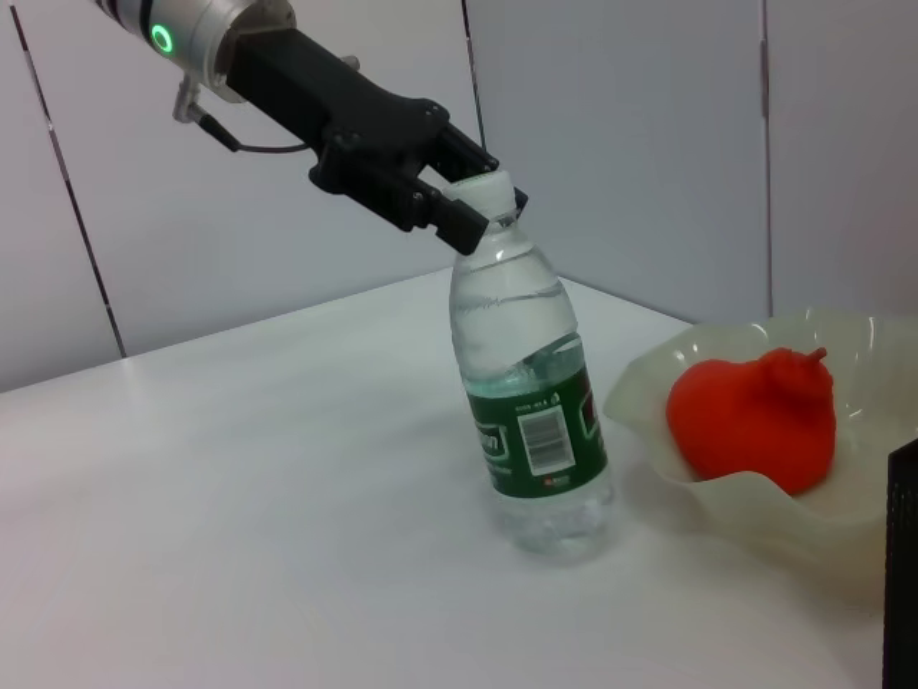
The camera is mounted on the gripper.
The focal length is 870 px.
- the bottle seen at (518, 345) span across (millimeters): 60
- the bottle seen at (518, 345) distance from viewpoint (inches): 16
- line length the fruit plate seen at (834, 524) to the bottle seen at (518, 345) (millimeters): 156
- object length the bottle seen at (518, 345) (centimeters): 19
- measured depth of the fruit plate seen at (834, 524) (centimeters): 36
